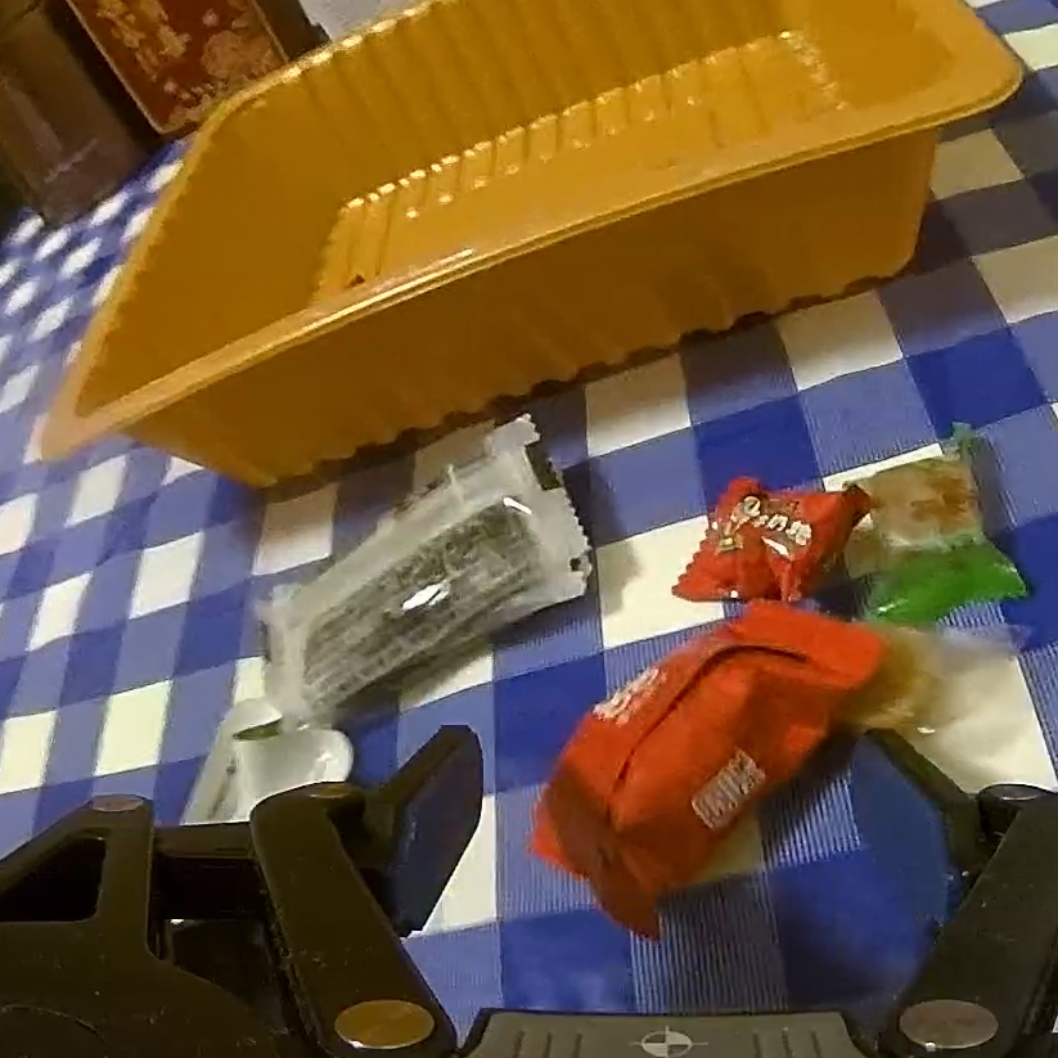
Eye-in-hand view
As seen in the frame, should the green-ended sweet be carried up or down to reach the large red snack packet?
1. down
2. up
1
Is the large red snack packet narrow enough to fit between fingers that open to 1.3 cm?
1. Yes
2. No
2
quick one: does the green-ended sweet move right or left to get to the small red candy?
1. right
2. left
2
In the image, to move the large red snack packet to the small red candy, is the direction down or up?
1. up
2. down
1
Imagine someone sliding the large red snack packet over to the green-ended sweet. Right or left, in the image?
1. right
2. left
1
